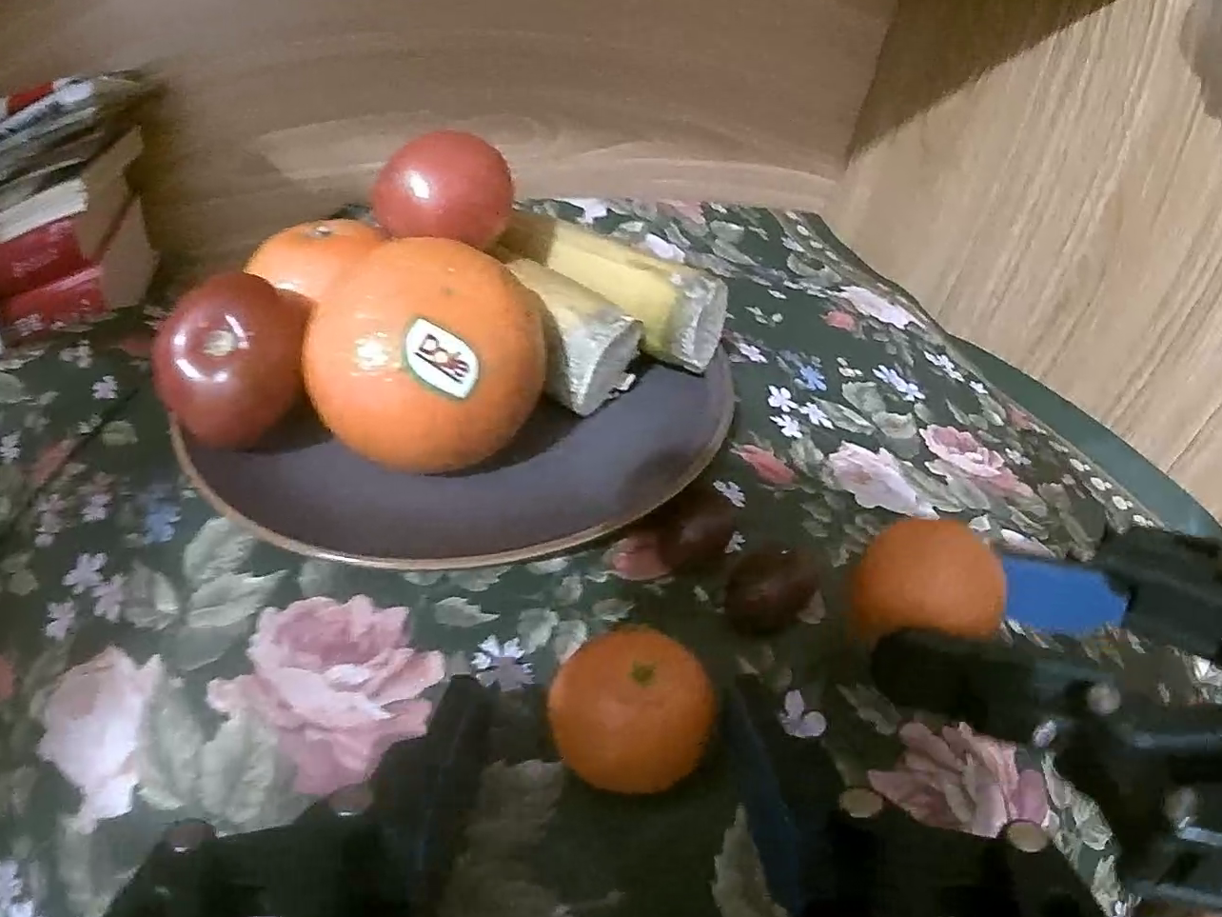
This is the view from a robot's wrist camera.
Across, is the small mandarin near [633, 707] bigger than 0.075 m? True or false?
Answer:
False
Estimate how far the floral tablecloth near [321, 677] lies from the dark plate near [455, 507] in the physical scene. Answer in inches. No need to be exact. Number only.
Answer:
2
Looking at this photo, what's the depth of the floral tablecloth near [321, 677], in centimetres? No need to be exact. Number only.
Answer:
12
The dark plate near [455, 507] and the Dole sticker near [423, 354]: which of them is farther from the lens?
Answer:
dark plate
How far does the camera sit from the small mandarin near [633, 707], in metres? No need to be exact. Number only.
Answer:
0.10
